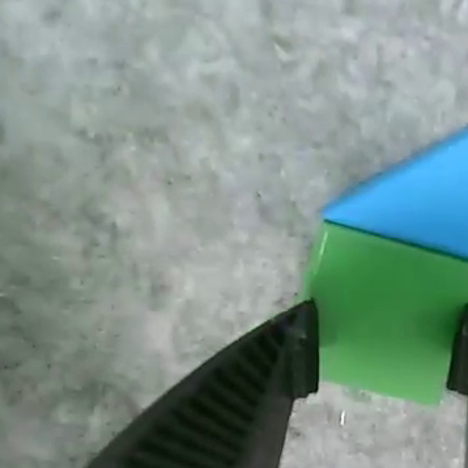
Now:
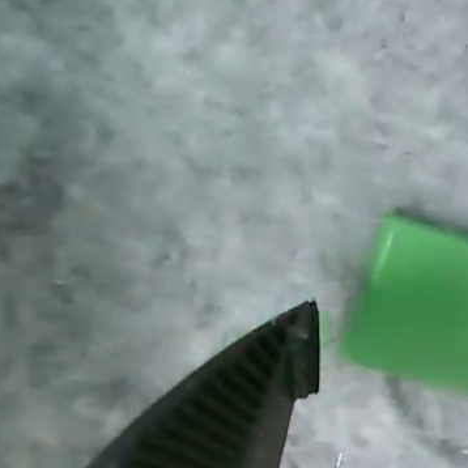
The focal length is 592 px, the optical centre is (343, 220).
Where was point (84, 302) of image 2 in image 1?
[31, 310]
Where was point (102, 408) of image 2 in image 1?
[83, 412]
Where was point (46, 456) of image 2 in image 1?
out of view
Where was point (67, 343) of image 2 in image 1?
[29, 354]
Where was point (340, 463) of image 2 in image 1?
[344, 421]
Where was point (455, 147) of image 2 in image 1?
[376, 44]
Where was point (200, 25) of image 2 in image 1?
out of view
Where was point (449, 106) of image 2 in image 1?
out of view
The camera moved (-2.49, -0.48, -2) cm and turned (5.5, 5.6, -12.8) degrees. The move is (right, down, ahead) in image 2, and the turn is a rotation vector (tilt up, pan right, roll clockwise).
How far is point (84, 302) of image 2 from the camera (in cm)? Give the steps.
Same point in image 1: (31, 310)
Lens distortion: small
With the camera's turn undone = (31, 310) rotated by (-5.5, -5.6, 12.8) degrees = (-72, 292)
Disparity in x = -72 - 84 = -156 px
Pixels from centre = -72 - 343 = -415 px
Depth = (focal length * move right - pixels from centre * move ahead) / disparity = (592 * (-2.49) - (-415) * (-2)) / (-156) = (-1474.08 - 830) / (-156) = -2304.08 / (-156) = 14.8 cm
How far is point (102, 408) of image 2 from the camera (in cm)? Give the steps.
Same point in image 1: (83, 412)
Lens distortion: small
With the camera's turn undone = (83, 412) rotated by (-5.5, -5.6, 12.8) degrees = (-46, 413)
Disparity in x = -46 - 102 = -148 px
Pixels from centre = -46 - 343 = -389 px
Depth = (focal length * move right - pixels from centre * move ahead) / disparity = (592 * (-2.49) - (-389) * (-2)) / (-148) = (-1474.08 - 778) / (-148) = -2252.08 / (-148) = 15.2 cm
